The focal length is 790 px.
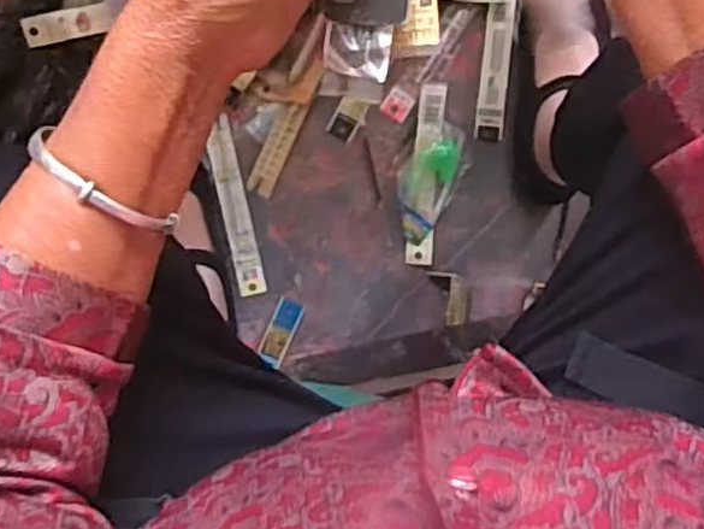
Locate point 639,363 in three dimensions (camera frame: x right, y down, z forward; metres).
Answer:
(0.144, 0.049, 0.394)

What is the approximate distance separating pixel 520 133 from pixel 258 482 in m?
0.504

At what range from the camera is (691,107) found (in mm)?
290

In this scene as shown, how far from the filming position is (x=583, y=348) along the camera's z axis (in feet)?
1.337

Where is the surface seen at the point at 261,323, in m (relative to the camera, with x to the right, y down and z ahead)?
(-0.088, 0.057, 0.776)

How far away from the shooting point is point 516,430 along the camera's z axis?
29.6 centimetres

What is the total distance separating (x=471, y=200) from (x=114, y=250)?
1.727ft

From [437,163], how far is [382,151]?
0.182 feet

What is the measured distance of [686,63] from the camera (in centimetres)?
28.5

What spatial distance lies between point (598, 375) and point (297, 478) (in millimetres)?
185

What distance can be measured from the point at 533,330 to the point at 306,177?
363mm

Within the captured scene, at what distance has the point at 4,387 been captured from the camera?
0.920 ft

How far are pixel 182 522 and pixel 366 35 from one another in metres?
0.198

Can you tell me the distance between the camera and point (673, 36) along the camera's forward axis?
287 millimetres

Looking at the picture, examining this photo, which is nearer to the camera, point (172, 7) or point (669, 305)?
point (172, 7)

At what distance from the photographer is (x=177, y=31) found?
0.885 ft

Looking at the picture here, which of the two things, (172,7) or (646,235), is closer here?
(172,7)

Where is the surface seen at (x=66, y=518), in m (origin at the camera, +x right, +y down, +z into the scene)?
(-0.105, 0.093, 0.295)

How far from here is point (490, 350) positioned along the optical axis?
40.6cm

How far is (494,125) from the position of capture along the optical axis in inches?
30.02
